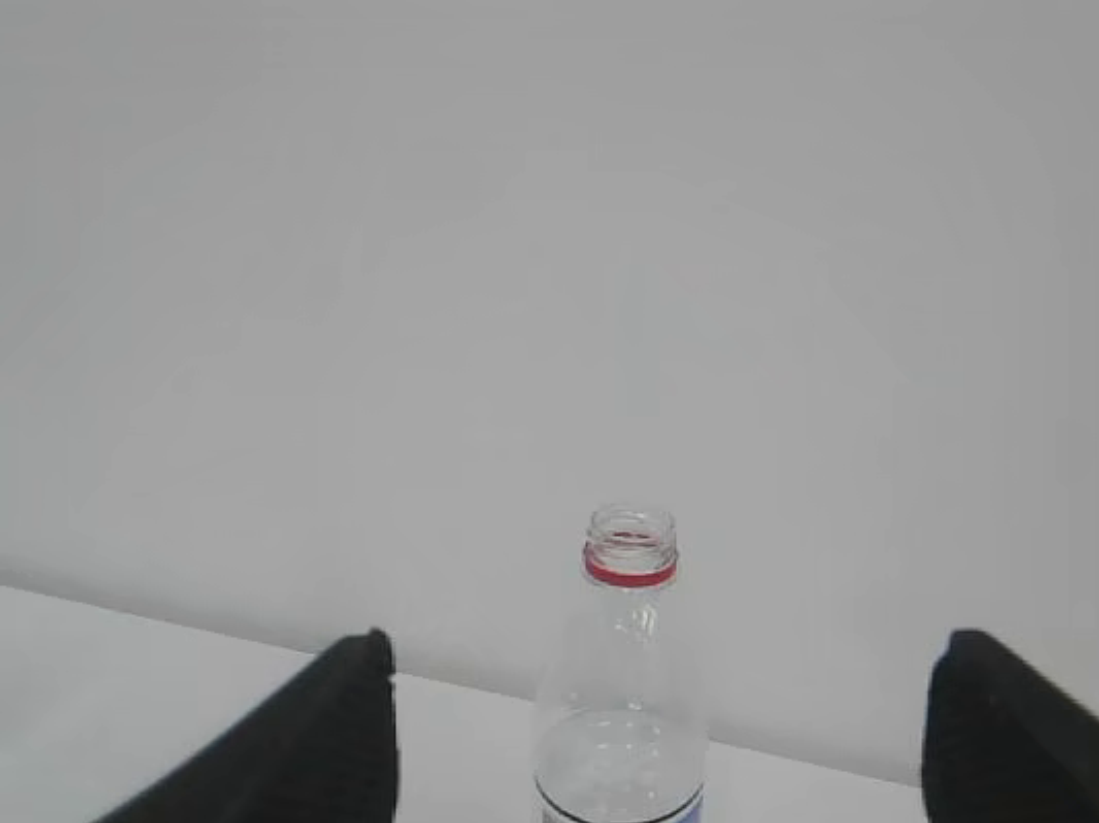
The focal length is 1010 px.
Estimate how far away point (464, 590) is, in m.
0.618
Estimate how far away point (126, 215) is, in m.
0.580
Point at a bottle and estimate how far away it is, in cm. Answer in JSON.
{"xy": [621, 712], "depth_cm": 35.4}
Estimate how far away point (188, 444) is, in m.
0.631
